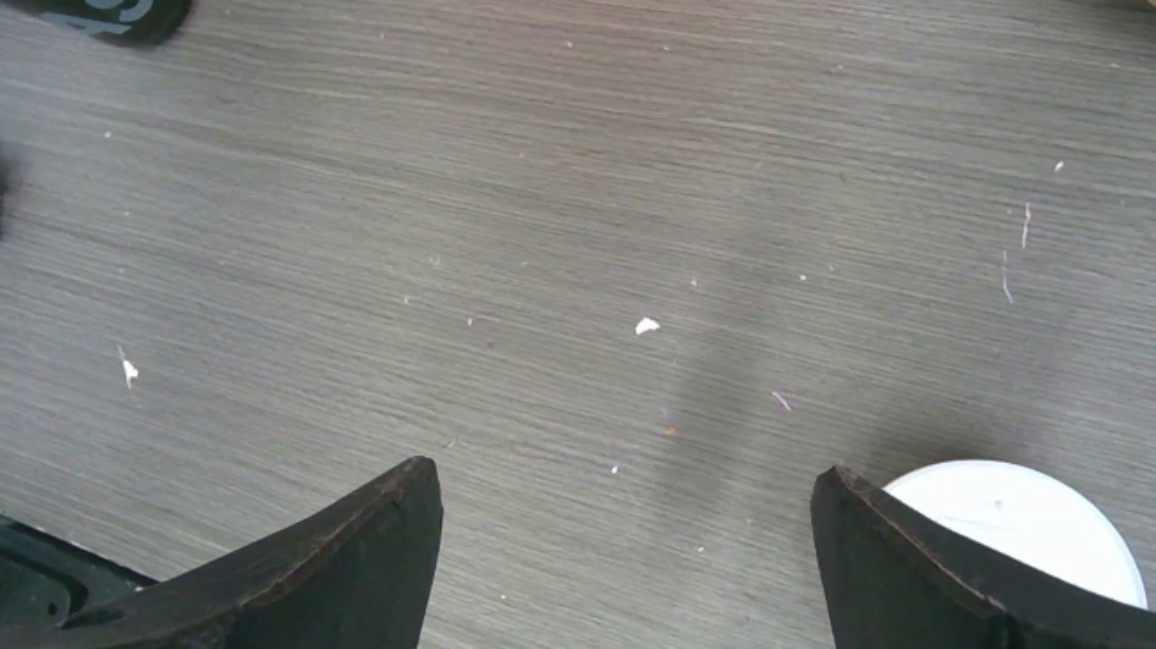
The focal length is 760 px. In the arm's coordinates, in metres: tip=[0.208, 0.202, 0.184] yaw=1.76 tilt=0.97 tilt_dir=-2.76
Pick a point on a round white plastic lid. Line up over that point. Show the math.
Round white plastic lid: at (998, 503)
Spot straight below the gripper: (743, 461)
Gap right in the picture ≈ 0.088 m
Gap up in the picture ≈ -0.012 m
Picture right, in the arm's axes = (cos(yaw), sin(yaw)) = (cos(1.76), sin(1.76)) = (-0.188, 0.982)
Picture up, in the arm's axes = (-sin(yaw), cos(yaw)) = (-0.982, -0.188)
Move = gap right × picture right + gap up × picture up = 0.088 × (-0.188, 0.982) + (-0.012) × (-0.982, -0.188) = (-0.005, 0.089) m
Target = tip + move = (0.208, 0.202) + (-0.005, 0.089) = (0.203, 0.291) m
Distance to move = √((-0.005)² + 0.089²) = 0.089 m
Already lined up (within 0.02 m)? 0.089 ≥ 0.02, so no
